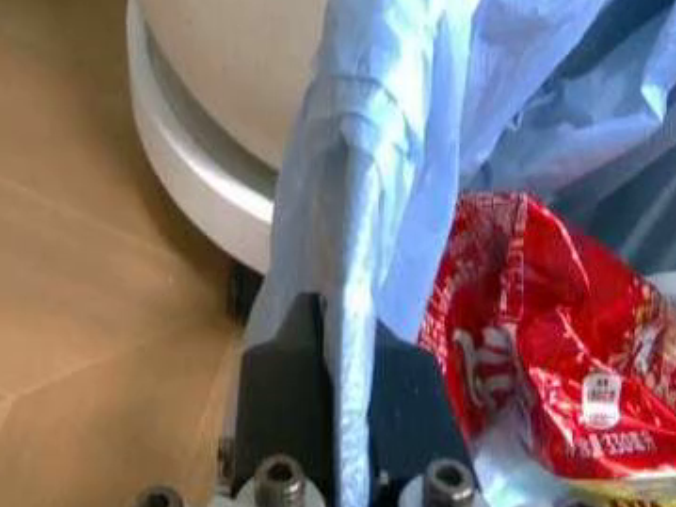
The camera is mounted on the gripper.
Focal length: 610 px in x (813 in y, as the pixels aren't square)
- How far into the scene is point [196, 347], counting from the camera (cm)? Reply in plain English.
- From the lens, point [196, 347] is about 47.7 centimeters away.
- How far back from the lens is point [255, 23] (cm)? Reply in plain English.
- In this image, the depth of point [255, 23] is roughly 33.0 centimeters.
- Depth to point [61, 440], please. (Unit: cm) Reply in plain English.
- From the lens, point [61, 440] is about 42.2 centimeters away.
